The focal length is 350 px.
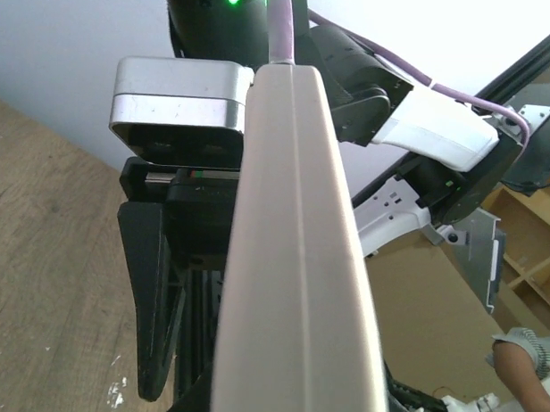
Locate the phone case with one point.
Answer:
[295,259]

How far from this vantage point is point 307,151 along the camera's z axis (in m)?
0.075

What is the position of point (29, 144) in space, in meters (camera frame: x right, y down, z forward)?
(-0.352, -0.088, 0.503)

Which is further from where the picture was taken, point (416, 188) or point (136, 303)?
point (416, 188)

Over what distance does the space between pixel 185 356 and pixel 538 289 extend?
3.494m

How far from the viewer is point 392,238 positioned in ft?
1.428

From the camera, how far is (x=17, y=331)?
12.97 inches

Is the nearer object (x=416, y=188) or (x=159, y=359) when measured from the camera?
(x=159, y=359)

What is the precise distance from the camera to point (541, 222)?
10.576 feet

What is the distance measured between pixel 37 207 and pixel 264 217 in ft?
1.571

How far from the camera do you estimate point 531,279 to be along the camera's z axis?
3.001m

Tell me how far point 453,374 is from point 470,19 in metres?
2.646

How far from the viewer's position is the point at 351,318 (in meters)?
0.050

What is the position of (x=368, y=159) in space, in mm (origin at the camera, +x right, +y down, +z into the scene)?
(203, -102, 757)

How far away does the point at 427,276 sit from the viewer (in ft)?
9.880

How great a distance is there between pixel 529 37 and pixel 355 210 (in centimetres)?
55.4

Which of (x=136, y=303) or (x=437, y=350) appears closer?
(x=136, y=303)

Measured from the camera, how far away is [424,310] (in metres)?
2.872
